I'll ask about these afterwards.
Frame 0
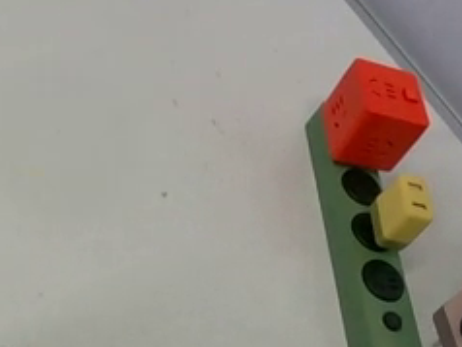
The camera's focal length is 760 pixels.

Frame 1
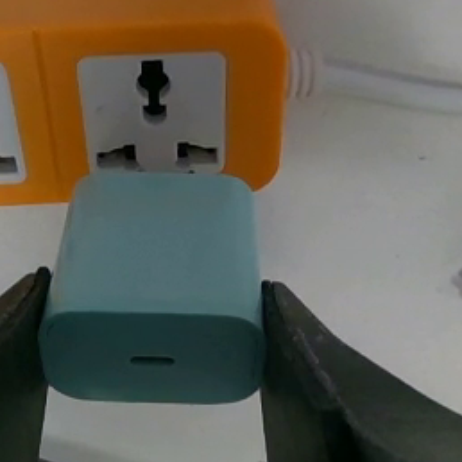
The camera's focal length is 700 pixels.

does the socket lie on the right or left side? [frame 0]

right

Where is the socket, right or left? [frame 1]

left

